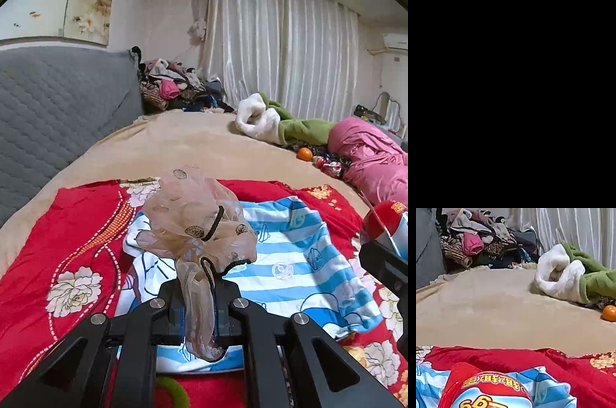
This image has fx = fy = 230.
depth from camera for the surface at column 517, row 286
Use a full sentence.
The surface at column 517, row 286 has a depth from the camera of 1149 millimetres.

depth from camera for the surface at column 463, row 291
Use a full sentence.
The surface at column 463, row 291 has a depth from the camera of 1069 millimetres.

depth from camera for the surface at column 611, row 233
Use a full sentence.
The surface at column 611, row 233 has a depth from the camera of 2271 millimetres.

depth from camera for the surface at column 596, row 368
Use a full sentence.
The surface at column 596, row 368 has a depth from the camera of 450 millimetres.

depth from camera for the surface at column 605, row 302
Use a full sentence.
The surface at column 605, row 302 has a depth from the camera of 816 millimetres.

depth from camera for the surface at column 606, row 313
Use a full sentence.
The surface at column 606, row 313 has a depth from the camera of 774 millimetres.

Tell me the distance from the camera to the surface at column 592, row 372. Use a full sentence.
The photo places the surface at column 592, row 372 at a depth of 403 millimetres.

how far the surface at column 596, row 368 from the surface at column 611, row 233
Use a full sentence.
The vector from the surface at column 596, row 368 to the surface at column 611, row 233 has a length of 2255 millimetres.

